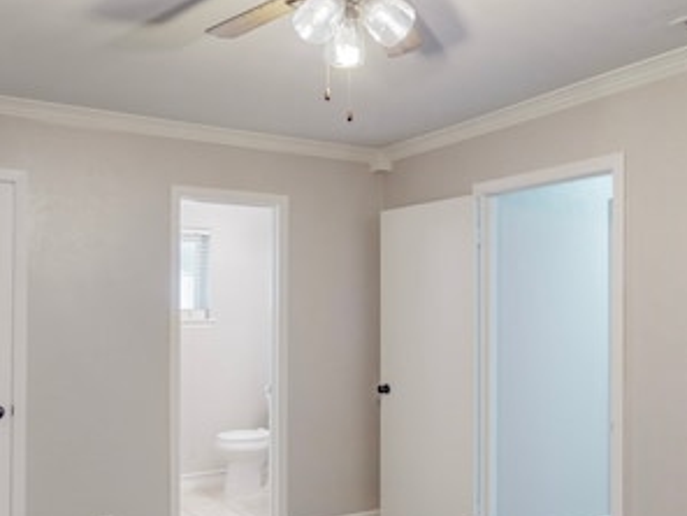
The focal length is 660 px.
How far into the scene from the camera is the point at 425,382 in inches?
154

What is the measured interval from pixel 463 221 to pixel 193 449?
294 centimetres

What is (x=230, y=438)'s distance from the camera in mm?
4848

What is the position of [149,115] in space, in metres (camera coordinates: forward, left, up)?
(3.37, 1.02, 0.73)

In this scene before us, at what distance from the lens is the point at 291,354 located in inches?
155

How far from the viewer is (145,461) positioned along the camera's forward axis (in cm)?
336

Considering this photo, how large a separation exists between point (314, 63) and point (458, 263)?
148cm

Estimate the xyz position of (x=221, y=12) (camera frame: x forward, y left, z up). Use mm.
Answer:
(2267, 426, 824)

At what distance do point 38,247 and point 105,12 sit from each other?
137cm

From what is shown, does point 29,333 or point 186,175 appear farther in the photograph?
point 186,175

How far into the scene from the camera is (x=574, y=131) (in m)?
3.25

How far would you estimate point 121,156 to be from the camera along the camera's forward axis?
3392 millimetres

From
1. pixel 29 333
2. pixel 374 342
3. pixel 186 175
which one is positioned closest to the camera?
pixel 29 333

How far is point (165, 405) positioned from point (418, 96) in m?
2.04

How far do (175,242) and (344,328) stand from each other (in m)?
1.24

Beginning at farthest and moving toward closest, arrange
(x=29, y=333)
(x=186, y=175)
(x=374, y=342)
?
(x=374, y=342)
(x=186, y=175)
(x=29, y=333)

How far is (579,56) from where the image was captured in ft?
9.23

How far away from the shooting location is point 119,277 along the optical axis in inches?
132

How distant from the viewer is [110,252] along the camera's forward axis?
10.9 ft

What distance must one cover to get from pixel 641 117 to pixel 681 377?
1075mm

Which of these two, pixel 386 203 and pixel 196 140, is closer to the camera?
pixel 196 140

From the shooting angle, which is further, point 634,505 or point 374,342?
point 374,342

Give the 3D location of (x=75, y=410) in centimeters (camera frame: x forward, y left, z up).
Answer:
(316, 136, -77)
